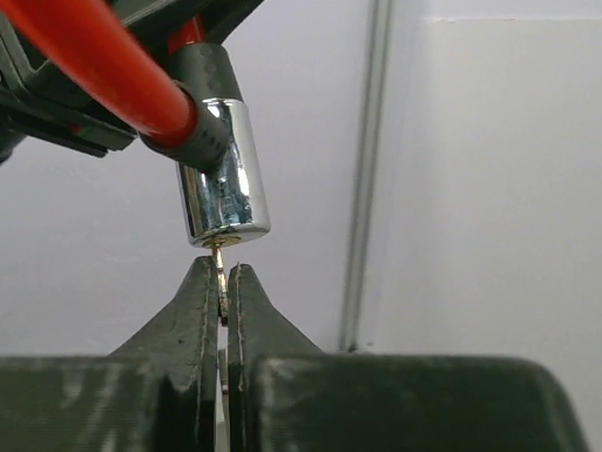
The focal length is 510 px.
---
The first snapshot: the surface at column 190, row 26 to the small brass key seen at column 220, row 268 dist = 8cm
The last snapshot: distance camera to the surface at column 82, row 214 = 62cm
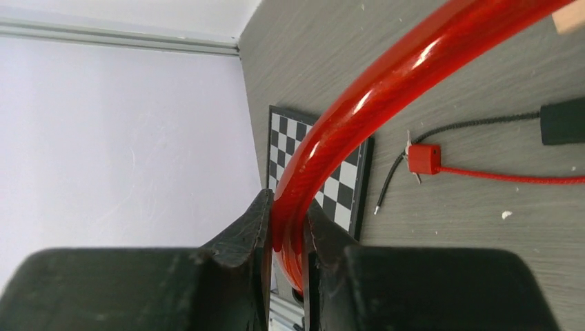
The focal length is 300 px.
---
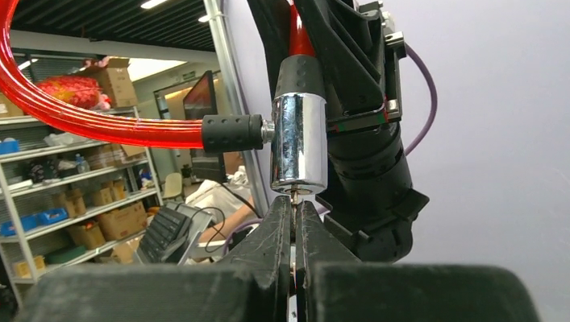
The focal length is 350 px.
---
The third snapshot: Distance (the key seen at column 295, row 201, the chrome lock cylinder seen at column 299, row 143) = 2cm
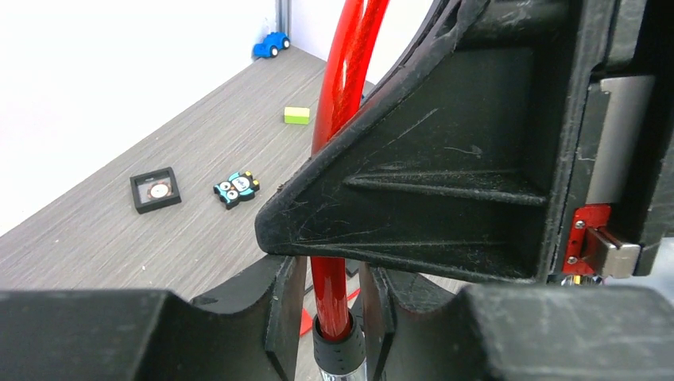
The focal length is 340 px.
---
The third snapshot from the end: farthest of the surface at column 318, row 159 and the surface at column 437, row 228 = the surface at column 437, row 228
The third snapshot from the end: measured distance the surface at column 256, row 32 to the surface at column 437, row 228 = 61cm
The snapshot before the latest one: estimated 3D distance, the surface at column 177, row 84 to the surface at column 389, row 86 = 471cm
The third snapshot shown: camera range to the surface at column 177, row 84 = 459cm
